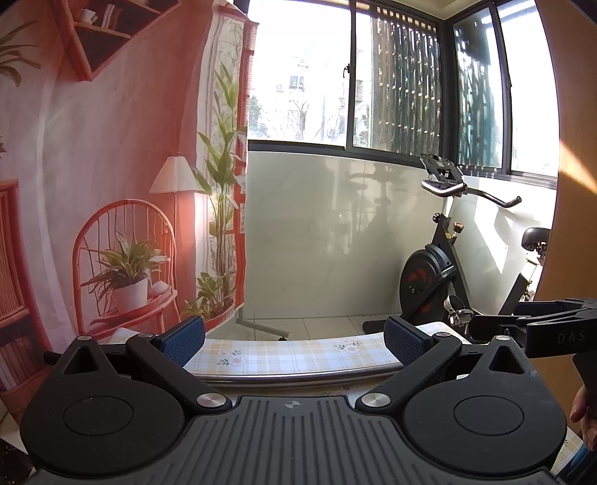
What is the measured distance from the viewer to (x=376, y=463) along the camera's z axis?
0.041 metres

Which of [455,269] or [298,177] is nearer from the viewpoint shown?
[455,269]

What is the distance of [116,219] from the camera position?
65.3cm

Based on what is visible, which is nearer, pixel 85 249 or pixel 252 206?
pixel 85 249

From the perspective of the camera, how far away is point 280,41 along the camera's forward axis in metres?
1.331

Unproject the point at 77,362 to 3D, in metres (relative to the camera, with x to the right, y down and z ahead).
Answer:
(-0.073, 0.037, 0.068)

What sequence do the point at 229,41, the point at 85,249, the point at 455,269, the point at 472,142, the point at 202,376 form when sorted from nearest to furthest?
the point at 202,376 → the point at 85,249 → the point at 229,41 → the point at 455,269 → the point at 472,142

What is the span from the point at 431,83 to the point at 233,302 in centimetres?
196.6

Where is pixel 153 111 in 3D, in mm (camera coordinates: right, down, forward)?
(-423, -426, 691)

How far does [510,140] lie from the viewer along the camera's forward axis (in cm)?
111.1

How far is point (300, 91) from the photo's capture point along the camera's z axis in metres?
1.450

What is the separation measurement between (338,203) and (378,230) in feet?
1.007

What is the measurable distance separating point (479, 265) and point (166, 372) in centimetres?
158.6

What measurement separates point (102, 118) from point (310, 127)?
1.229 m

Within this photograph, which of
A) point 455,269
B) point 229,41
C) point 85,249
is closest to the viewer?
point 85,249

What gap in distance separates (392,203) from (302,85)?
2.925 ft

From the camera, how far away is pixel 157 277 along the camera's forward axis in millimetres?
838

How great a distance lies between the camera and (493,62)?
3.588ft

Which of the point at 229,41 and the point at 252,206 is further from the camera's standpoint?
the point at 252,206

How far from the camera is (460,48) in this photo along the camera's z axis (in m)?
1.340

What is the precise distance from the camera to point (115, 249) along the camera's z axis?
2.181 feet

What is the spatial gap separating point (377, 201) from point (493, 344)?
1608mm

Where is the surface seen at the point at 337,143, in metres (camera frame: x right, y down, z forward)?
(0.267, -0.654, 1.585)
